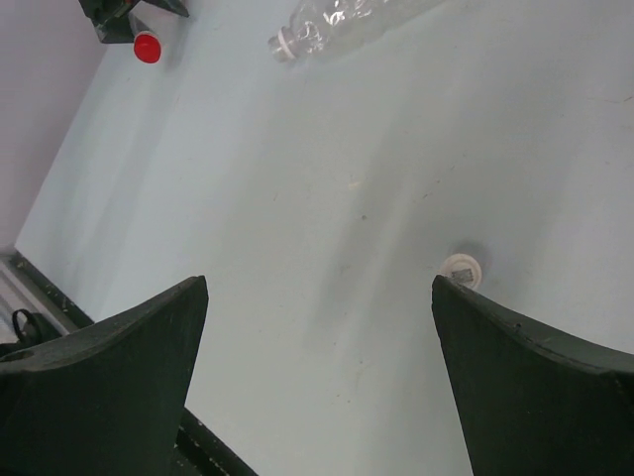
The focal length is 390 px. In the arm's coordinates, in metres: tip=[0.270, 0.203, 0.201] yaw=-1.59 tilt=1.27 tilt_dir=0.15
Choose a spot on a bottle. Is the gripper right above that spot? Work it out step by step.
Bottle: pixel (322, 27)
Spot straight below the gripper: (432, 330)
Gap right in the image ≈ -0.084 m
Gap up in the image ≈ 0.335 m
Image right, in the arm's axes = (cos(yaw), sin(yaw)) = (cos(-1.59), sin(-1.59)) = (-0.019, -1.000)
Image up, in the arm's axes = (-sin(yaw), cos(yaw)) = (1.000, -0.019)
Move = gap right × image right + gap up × image up = -0.084 × (-0.019, -1.000) + 0.335 × (1.000, -0.019) = (0.337, 0.078) m
Goal = tip + move = (0.270, 0.203) + (0.337, 0.078) = (0.607, 0.281) m
Distance to move = √(0.337² + 0.078²) = 0.346 m
Lined up (within 0.02 m)? 0.346 ≥ 0.02, so no
